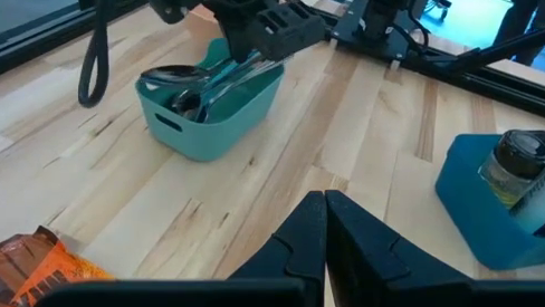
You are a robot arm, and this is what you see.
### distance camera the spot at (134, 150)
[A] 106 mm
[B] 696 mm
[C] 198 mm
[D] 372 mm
[D] 372 mm

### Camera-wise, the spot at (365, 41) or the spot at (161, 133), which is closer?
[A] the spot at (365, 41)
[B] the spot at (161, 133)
[B] the spot at (161, 133)

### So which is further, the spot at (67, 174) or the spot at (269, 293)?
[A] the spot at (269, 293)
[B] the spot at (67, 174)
[B] the spot at (67, 174)

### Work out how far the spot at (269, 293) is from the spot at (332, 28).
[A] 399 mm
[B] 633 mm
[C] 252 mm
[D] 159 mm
[B] 633 mm

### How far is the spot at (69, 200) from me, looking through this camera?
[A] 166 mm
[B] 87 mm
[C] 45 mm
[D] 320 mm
[D] 320 mm

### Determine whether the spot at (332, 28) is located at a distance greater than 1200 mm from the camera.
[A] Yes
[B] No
[B] No

